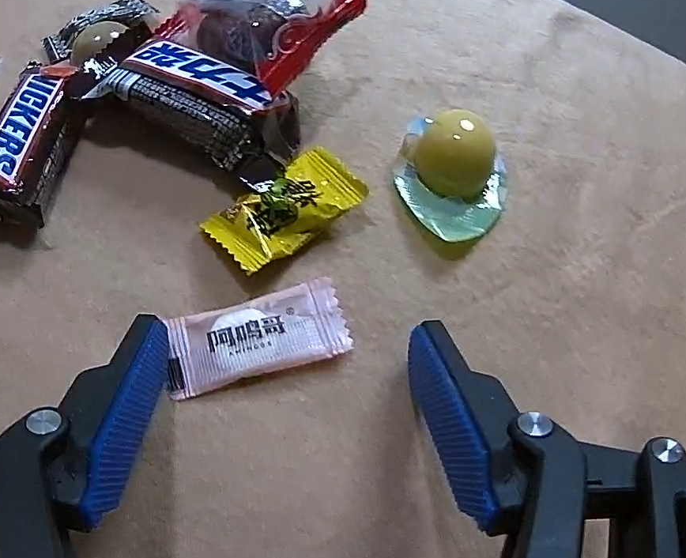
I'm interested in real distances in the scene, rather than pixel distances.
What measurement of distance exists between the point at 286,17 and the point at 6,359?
13.5 centimetres

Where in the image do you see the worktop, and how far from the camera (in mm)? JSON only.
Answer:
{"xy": [635, 257], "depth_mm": 152}

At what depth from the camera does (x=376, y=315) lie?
13.6cm

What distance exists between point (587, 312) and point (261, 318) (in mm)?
101

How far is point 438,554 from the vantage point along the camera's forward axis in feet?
0.360

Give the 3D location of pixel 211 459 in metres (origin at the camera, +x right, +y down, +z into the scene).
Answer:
(-0.032, 0.047, 0.115)

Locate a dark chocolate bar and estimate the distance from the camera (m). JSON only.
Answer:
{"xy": [201, 92], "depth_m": 0.135}

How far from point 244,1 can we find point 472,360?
0.434ft

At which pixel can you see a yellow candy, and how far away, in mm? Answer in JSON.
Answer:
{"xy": [284, 209], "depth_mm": 135}

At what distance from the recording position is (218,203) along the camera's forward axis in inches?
5.74

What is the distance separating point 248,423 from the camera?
120 mm

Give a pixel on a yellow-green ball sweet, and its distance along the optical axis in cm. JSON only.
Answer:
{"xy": [454, 154], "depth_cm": 14.4}

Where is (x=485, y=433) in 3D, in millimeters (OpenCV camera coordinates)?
(26, 28, 81)

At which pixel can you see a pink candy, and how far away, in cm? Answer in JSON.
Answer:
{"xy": [257, 340], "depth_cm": 12.5}

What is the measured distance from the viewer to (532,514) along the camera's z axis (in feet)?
0.208

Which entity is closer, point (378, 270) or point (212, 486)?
point (212, 486)

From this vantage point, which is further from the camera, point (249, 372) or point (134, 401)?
point (249, 372)

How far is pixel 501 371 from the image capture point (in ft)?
0.435

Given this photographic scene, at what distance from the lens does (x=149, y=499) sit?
4.23 inches

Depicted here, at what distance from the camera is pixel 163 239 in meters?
0.139

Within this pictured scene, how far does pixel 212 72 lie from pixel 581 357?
0.481ft

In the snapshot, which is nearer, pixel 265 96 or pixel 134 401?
pixel 134 401
